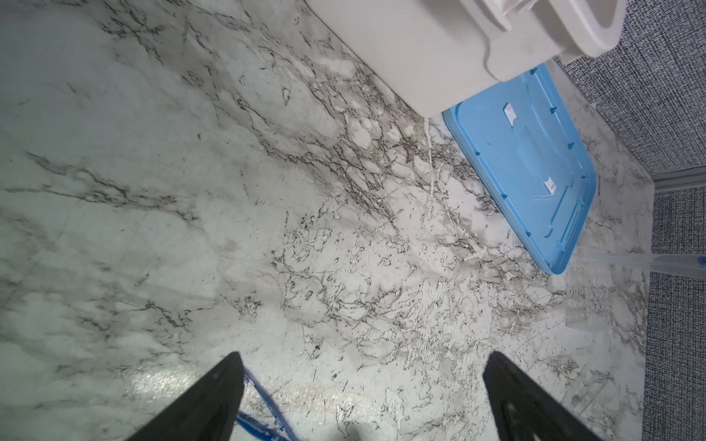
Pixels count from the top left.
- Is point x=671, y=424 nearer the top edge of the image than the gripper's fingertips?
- No.
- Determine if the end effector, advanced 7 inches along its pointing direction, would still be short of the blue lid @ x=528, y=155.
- yes
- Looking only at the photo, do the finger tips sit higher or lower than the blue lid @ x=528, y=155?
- The finger tips are lower in the photo.
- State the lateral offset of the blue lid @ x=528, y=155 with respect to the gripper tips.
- Best guess: 27.2 centimetres right.
